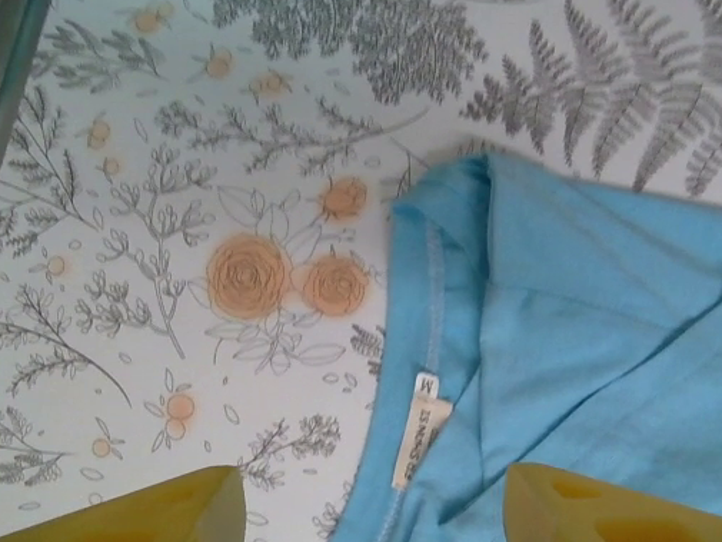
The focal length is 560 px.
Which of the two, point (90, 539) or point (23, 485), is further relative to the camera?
point (23, 485)

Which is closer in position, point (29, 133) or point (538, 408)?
point (538, 408)

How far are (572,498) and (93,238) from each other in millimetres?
254

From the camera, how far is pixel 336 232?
0.819 ft

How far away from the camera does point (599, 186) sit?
0.768ft

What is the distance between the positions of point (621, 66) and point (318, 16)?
5.50 inches

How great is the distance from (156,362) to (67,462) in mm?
62

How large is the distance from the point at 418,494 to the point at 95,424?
15.0 cm

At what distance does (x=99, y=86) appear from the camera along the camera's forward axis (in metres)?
0.281

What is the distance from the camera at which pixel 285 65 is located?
0.874ft

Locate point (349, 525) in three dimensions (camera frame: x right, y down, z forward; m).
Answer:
(-0.005, 0.106, 0.229)

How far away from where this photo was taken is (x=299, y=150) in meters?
0.259

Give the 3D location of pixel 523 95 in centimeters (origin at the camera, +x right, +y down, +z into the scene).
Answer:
(7.2, -7.7, 24.6)

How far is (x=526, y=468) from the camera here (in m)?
0.084

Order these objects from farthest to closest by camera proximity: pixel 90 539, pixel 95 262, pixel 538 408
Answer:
pixel 95 262 → pixel 538 408 → pixel 90 539

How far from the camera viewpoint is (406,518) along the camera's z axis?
22.6cm

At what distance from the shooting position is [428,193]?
0.234 meters

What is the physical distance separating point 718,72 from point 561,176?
0.079 m

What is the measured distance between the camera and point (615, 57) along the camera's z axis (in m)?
0.242

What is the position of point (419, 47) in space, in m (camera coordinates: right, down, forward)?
(0.027, -0.102, 0.257)

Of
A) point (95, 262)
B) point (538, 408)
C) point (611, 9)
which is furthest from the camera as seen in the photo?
point (95, 262)

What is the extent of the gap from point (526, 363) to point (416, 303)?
5.1 centimetres

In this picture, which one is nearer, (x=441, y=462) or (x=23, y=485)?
(x=441, y=462)
